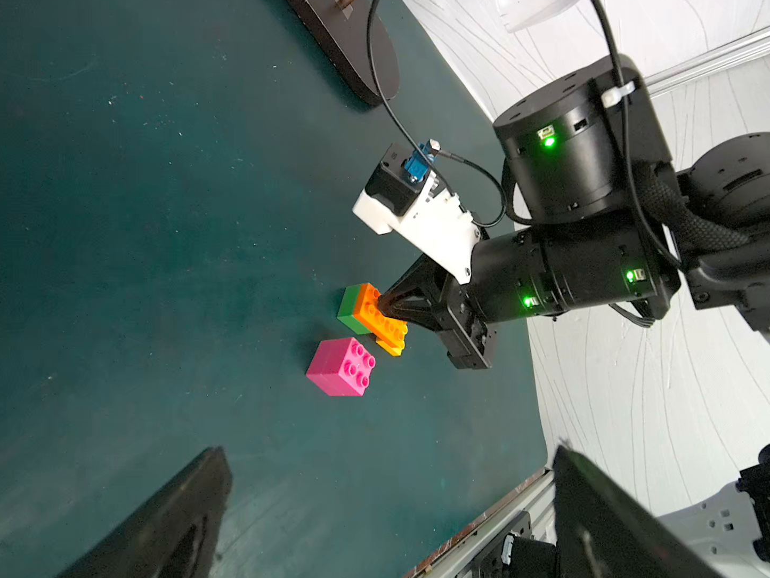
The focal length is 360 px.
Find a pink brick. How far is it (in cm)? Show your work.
Position in the image: (343, 363)
Opposite edges: (329, 395), (354, 338)
Apparent span = sqrt((354 - 329)^2 + (395 - 338)^2) = 62 px
Actual span: about 4.8 cm
Depth = focal length * actual span / apparent span = 360 * 4.8 / 62 = 27.9 cm
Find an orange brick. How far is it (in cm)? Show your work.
Position in the image: (386, 327)
Opposite edges: (358, 295), (404, 346)
Apparent span = sqrt((404 - 358)^2 + (346 - 295)^2) = 69 px
Actual span: about 6.3 cm
Depth = focal length * actual span / apparent span = 360 * 6.3 / 69 = 32.9 cm
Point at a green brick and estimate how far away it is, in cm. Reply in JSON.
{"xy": [347, 307], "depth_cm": 31.5}
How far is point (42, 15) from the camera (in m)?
0.187
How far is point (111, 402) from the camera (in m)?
0.182
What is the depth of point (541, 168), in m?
0.197
